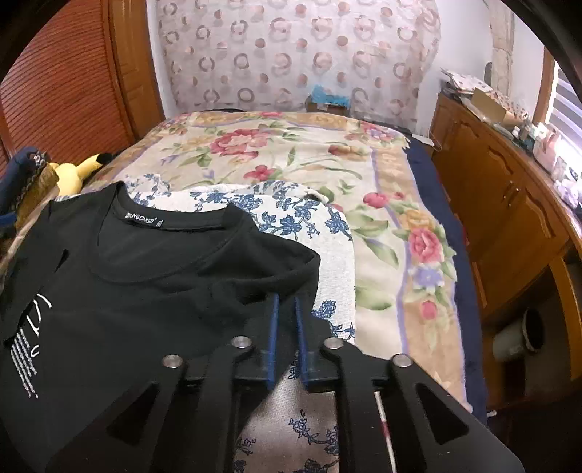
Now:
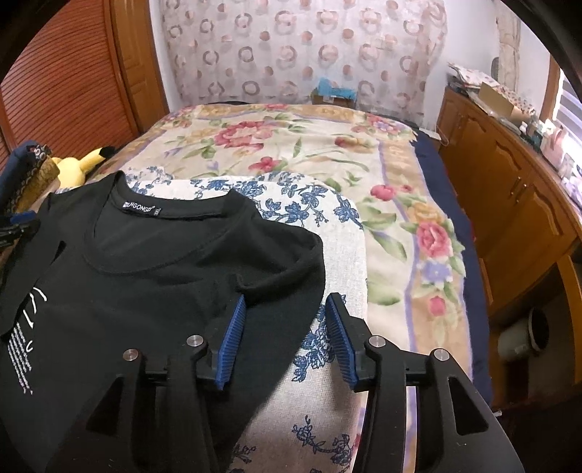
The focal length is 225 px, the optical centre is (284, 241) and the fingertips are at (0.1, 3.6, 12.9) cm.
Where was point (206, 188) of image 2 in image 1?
[205, 201]
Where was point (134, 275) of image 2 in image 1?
[139, 284]
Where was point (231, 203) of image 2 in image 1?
[230, 216]
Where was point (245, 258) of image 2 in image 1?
[243, 268]
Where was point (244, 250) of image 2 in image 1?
[242, 261]
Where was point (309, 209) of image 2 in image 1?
[302, 221]
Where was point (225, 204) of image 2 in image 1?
[224, 217]
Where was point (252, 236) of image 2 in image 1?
[250, 248]
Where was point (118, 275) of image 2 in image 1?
[123, 284]
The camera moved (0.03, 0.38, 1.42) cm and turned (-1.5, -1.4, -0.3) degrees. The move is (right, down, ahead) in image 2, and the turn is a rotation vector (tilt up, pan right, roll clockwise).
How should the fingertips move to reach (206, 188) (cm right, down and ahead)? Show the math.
In image 1: (205, 201)
Lens distortion: small
With the camera's turn undone = (205, 201) rotated by (1.5, 1.4, 0.3) degrees = (211, 195)
Parallax in y = 195 - 188 = 7 px, too small to triangulate
Depth ≈ 20.3 cm
Right of the camera ≈ -7.5 cm
Down from the camera ≈ -5.1 cm
From the fingertips = (right, down, depth) - fingertips = (-7.5, -5.1, 20.3) - (0.1, 3.6, 12.9) = (-7.6, -8.7, 7.4) cm
Would closing now pinch that exact spot? no
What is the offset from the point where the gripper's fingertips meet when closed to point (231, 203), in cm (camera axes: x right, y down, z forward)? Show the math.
In image 1: (230, 216)
Lens distortion: small
With the camera's turn undone = (230, 216) rotated by (1.5, 1.4, 0.3) degrees = (236, 210)
Parallax in y = 210 - 203 = 7 px, too small to triangulate
Depth ≈ 16.7 cm
Right of the camera = (x - centre x) * depth / focal length = (231 - 284) * 16.7 / 225 = -3.9 cm
Down from the camera = (y - centre y) * depth / focal length = (203 - 241) * 16.7 / 225 = -2.8 cm
From the fingertips = (right, down, depth) - fingertips = (-3.9, -2.8, 16.7) - (0.1, 3.6, 12.9) = (-4.0, -6.4, 3.8) cm
Would closing now pinch that exact spot? no
